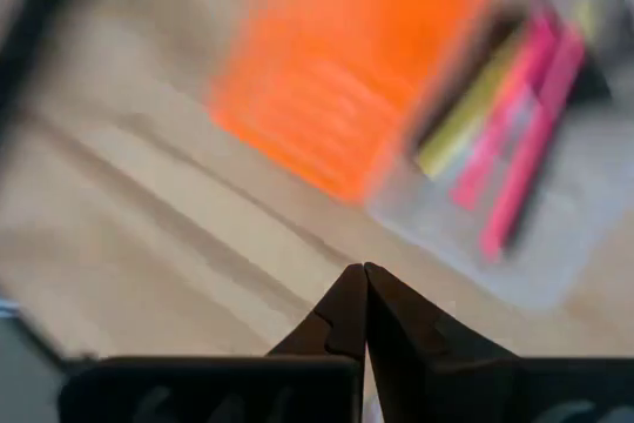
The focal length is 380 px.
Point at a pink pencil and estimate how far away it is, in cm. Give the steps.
Position in the image: (571, 53)
Opposite edges: (487, 256), (578, 34)
Size in the image = √((578 − 487)² + (256 − 34)²) = 240 px
Physical size ≈ 16.1 cm
Depth = focal length × physical size ÷ size in the image = 380 × 16.1 ÷ 240 = 25.5 cm
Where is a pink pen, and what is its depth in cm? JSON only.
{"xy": [531, 62], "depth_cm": 25.8}
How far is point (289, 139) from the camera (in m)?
0.315
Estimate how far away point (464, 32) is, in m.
0.278
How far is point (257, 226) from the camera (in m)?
0.317
